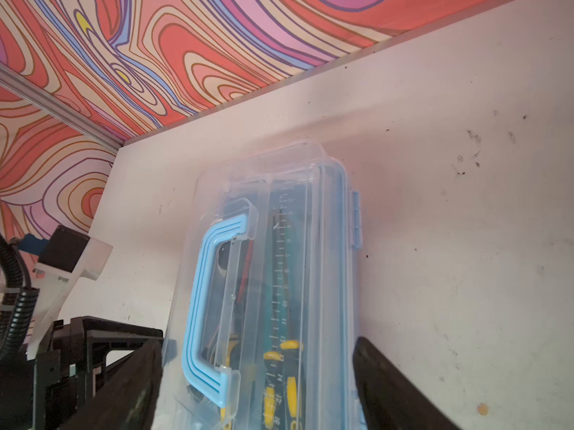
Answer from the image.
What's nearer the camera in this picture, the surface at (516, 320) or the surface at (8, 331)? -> The surface at (8, 331).
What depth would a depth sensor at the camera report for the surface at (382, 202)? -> 11.3 inches.
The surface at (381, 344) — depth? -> 9.6 inches.
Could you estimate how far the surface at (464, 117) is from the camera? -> 11.2 inches.
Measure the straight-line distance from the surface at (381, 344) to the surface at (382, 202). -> 5.4 inches.
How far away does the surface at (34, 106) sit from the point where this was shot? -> 21.4 inches.
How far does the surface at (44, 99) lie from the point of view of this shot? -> 21.5 inches.
